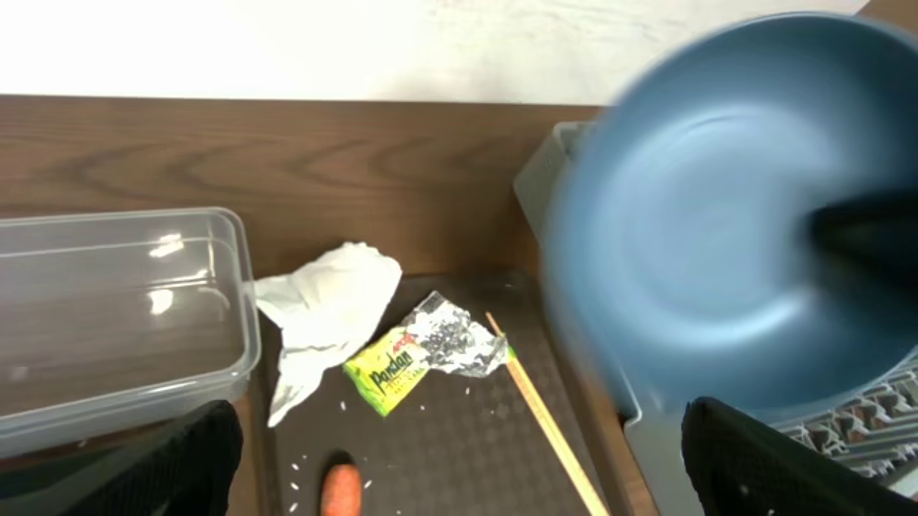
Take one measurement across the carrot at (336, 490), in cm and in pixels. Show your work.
Physical size: about 2.7 cm
Opposite edges: (323, 490), (360, 490)
Apparent size = 360 - 323 = 37 px
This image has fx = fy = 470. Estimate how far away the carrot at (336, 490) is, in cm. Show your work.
Depth = focal length * physical size / apparent size = 470 * 2.7 / 37 = 34.3 cm
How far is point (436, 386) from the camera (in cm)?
43.0
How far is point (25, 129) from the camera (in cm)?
43.1
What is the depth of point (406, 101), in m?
0.615
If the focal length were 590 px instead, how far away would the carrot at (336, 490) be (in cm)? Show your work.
Depth = focal length * physical size / apparent size = 590 * 2.7 / 37 = 43.1 cm
